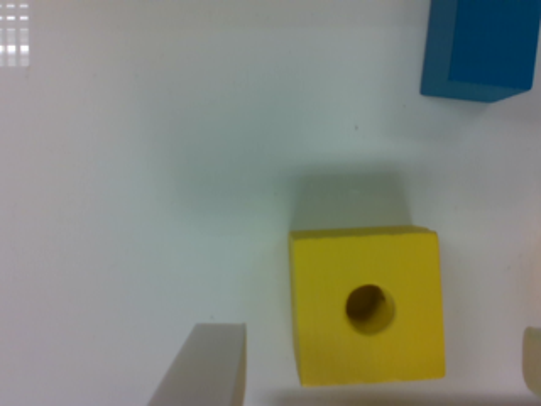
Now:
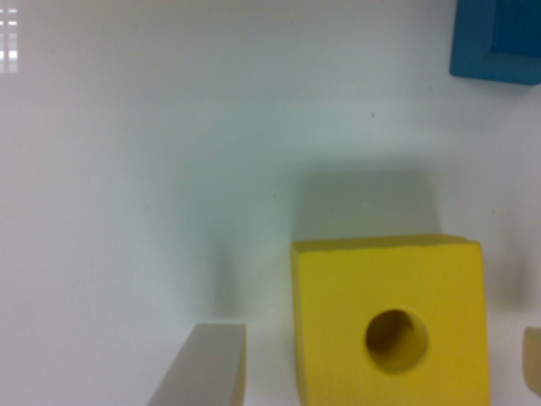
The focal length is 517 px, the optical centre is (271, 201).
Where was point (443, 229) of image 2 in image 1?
[413, 221]
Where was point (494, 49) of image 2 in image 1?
[451, 78]
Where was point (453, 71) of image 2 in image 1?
[423, 91]
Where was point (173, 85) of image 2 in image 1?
[192, 102]
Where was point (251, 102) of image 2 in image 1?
[255, 116]
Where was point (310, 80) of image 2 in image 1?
[304, 98]
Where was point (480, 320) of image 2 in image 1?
[437, 293]
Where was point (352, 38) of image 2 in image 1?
[339, 63]
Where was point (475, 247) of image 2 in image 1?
[433, 236]
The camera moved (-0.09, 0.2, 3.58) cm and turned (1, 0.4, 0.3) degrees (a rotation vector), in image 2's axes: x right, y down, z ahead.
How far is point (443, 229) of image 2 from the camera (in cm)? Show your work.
Same point in image 1: (413, 221)
Lens distortion: small
Corrected for the turn = (413, 221) rotated by (-1, -0.4, -0.3) degrees = (409, 229)
Parallax in x = 409 - 443 = -34 px
Pixels from centre = 409 - 271 = 138 px
Depth = (focal length * move right - pixels from centre * move ahead) / parallax = (517 * (-0.09) - 138 * 3.58) / (-34) = (-46.53 - 494.04) / (-34) = -540.57 / (-34) = 15.9 cm
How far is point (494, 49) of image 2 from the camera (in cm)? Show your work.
Same point in image 1: (451, 78)
Lens distortion: small
Corrected for the turn = (451, 78) rotated by (-1, -0.4, -0.3) degrees = (446, 87)
Parallax in x = 446 - 494 = -48 px
Pixels from centre = 446 - 271 = 175 px
Depth = (focal length * move right - pixels from centre * move ahead) / parallax = (517 * (-0.09) - 175 * 3.58) / (-48) = (-46.53 - 626.5) / (-48) = -673.03 / (-48) = 14.0 cm
